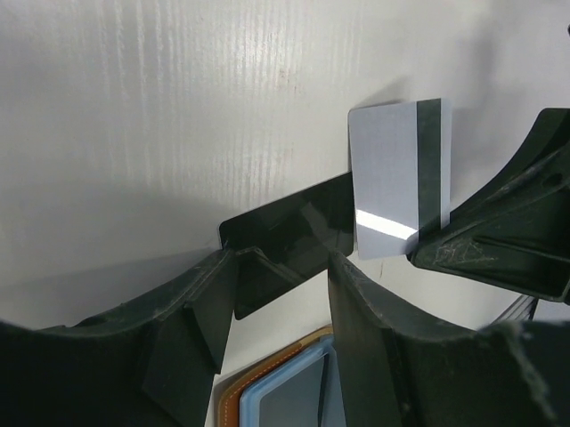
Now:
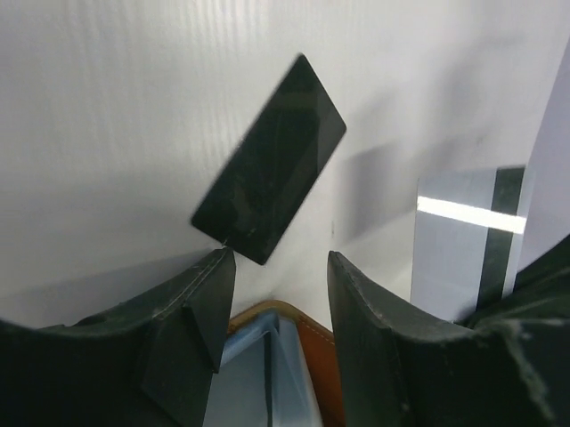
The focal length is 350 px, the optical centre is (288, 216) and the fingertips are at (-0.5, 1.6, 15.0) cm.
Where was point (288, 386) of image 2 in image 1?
[336, 403]
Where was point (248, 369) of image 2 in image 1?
[306, 387]
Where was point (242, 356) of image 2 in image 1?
[302, 374]
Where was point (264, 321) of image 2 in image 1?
[325, 344]
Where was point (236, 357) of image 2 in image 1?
[297, 375]
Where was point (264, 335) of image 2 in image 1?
[324, 356]
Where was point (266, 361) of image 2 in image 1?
[323, 380]
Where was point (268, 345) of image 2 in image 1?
[326, 366]
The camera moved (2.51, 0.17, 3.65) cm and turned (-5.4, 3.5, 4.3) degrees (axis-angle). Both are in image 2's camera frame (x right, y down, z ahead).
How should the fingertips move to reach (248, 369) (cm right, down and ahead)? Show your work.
In image 1: (306, 387)
Lens distortion: small
Without the rotation = (306, 387) rotated by (5.4, -3.5, -4.3) degrees = (295, 347)
Shift in x = 295 − 248 = 47 px
Pixels from centre = 295 − 288 = 7 px
Depth = (focal length × move right − pixels from centre × move ahead) / shift = (350 × 2.51 − 7 × 3.65) / 47 = (878.5 − 25.55) / 47 = 852.95 / 47 = 18.1 cm
Right of the camera = (x − centre x) × depth / focal length = (248 − 288) × 18.1 / 350 = -2.1 cm
Down from the camera = (y − centre y) × depth / focal length = (369 − 216) × 18.1 / 350 = 7.9 cm
Offset = (right, down, depth) − fingertips = (-2.1, 7.9, 18.1) − (-0.5, 1.6, 15.0) = (-1.6, 6.3, 3.1) cm
Would the fingertips close on that exact spot? no
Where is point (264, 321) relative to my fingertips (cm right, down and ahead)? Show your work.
In image 1: (325, 344)
Lens distortion: small
Without the rotation = (325, 344) rotated by (5.4, -3.5, -4.3) degrees = (311, 305)
Shift in x = 311 − 264 = 47 px
Pixels from centre = 311 − 288 = 23 px
Depth = (focal length × move right − pixels from centre × move ahead) / shift = (350 × 2.51 − 23 × 3.65) / 47 = (878.5 − 83.95) / 47 = 794.55 / 47 = 16.9 cm
Right of the camera = (x − centre x) × depth / focal length = (264 − 288) × 16.9 / 350 = -1.2 cm
Down from the camera = (y − centre y) × depth / focal length = (321 − 216) × 16.9 / 350 = 5.1 cm
Offset = (right, down, depth) − fingertips = (-1.2, 5.1, 16.9) − (-0.5, 1.6, 15.0) = (-0.7, 3.5, 1.9) cm
Would the fingertips close on that exact spot? no
